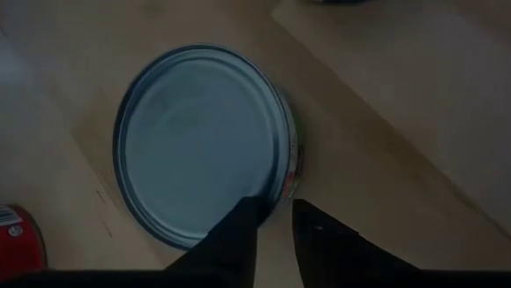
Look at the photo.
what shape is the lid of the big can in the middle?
round
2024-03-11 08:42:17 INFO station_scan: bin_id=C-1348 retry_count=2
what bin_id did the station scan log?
C-1348
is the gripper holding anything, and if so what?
nothing visible between the fingers
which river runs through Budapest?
The Danube runs through Budapest.
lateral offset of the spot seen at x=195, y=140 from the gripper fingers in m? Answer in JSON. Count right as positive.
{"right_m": -0.033}
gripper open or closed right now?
partly open
